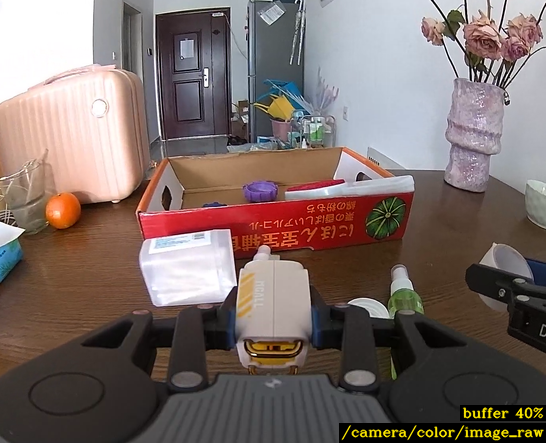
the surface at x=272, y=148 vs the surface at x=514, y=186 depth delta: 206 centimeters
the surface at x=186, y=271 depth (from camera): 25 centimeters
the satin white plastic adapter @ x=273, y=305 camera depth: 12 centimeters
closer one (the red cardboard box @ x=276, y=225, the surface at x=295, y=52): the red cardboard box @ x=276, y=225
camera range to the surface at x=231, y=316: 11 centimeters
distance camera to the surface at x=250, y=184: 49 centimeters
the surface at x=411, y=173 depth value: 64 centimeters
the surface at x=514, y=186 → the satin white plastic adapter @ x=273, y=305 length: 80 centimeters
